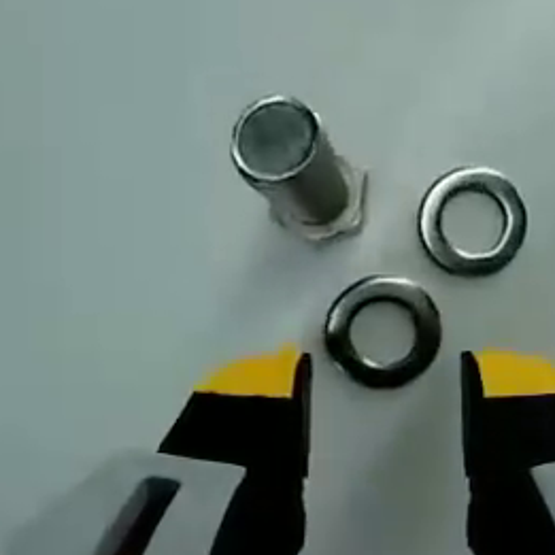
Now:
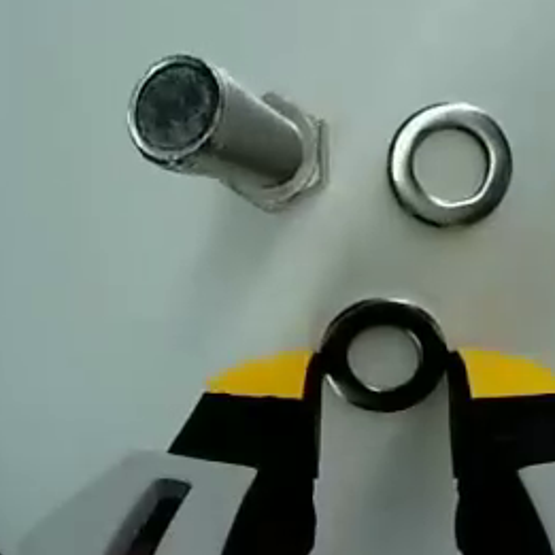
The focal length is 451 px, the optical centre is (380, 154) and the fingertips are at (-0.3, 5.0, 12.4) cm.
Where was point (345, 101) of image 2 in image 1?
[385, 156]
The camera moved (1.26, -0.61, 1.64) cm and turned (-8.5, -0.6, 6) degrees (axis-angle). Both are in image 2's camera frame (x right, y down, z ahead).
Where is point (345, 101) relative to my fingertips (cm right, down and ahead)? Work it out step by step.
In image 1: (385, 156)
Lens distortion: small
With the camera's turn undone = (385, 156) rotated by (8.5, 0.6, -6) degrees = (386, 88)
Parallax in x = 386 - 345 = 41 px
Pixels from centre = 386 - 380 = 6 px
Depth = (focal length * move right - pixels from centre * move ahead) / parallax = (451 * 1.26 - 6 * 1.64) / 41 = (568.26 - 9.84) / 41 = 558.42 / 41 = 13.6 cm
Right of the camera = (x - centre x) * depth / focal length = (345 - 380) * 13.6 / 451 = -1.1 cm
Down from the camera = (y - centre y) * depth / focal length = (101 - 154) * 13.6 / 451 = -1.6 cm
Offset = (right, down, depth) - fingertips = (-1.1, -1.6, 13.6) - (-0.3, 5.0, 12.4) = (-0.8, -6.6, 1.2) cm
If I closed now, would that point be between the fingertips? no
